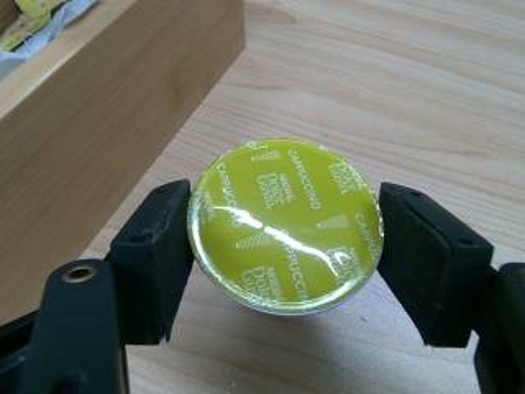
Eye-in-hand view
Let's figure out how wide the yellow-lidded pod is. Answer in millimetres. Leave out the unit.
45
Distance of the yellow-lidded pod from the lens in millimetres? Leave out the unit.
81
